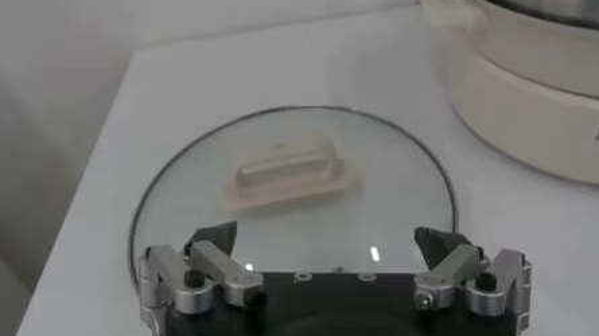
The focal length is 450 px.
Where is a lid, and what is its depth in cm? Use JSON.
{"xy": [330, 184], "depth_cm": 36.4}
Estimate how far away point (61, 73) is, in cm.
66.5
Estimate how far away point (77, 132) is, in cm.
72.7
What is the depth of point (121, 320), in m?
0.319
